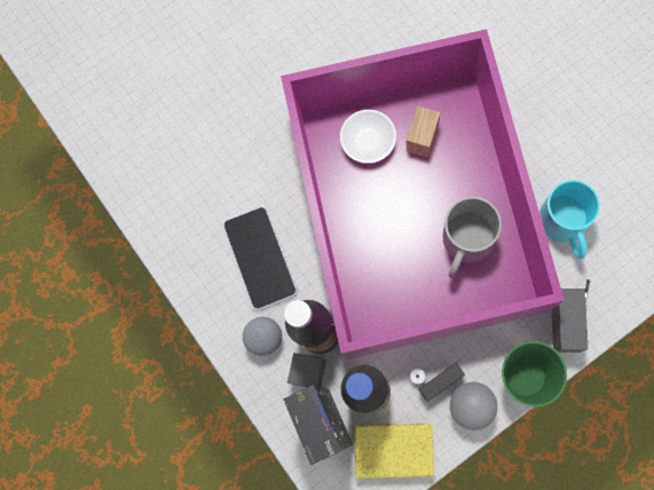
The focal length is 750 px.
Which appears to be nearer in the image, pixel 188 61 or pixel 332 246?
pixel 332 246

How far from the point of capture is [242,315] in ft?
3.687

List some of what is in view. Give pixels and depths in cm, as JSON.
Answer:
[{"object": "block", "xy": [441, 381], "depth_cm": 103.7}, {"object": "mug", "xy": [572, 212], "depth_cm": 109.9}, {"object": "bottle", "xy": [310, 326], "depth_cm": 91.8}, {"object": "phone", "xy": [260, 258], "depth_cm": 113.1}]

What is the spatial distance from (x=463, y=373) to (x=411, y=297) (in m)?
0.138

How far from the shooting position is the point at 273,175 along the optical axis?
1.166 metres

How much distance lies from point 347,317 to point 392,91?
35.9 centimetres

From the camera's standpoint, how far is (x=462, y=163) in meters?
1.135

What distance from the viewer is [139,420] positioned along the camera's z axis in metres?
1.890

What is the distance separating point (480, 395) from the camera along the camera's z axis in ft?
3.279

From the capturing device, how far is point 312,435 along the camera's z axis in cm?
90.0

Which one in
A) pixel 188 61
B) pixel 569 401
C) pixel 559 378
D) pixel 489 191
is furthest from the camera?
pixel 569 401

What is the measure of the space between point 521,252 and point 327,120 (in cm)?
36.2

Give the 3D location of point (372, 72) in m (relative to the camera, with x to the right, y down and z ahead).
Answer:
(0.067, -0.250, 1.091)

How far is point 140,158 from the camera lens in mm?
1195

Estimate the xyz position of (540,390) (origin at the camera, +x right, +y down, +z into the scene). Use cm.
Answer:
(30.2, 20.8, 104.4)

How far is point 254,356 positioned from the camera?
43.63 inches

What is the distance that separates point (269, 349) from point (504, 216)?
0.397 meters

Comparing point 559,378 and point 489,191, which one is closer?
point 559,378
